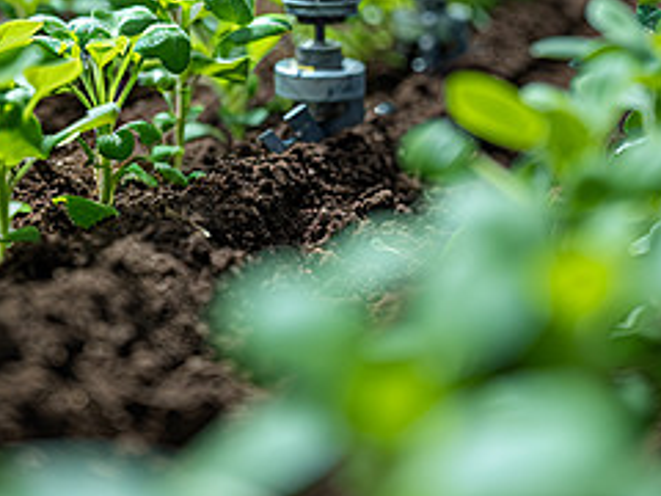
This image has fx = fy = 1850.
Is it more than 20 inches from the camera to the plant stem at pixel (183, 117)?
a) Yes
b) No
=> a
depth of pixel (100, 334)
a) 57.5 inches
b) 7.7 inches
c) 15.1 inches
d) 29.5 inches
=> d
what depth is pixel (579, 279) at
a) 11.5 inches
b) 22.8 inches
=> b
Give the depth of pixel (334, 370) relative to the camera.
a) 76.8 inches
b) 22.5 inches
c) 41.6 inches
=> b
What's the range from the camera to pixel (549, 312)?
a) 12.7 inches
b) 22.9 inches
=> b
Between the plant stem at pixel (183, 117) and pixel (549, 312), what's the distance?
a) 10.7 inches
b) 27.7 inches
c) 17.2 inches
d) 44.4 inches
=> c
